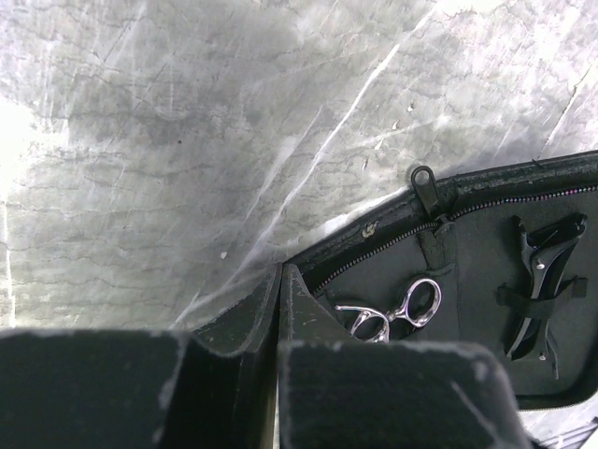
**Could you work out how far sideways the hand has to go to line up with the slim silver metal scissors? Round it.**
right 4 cm

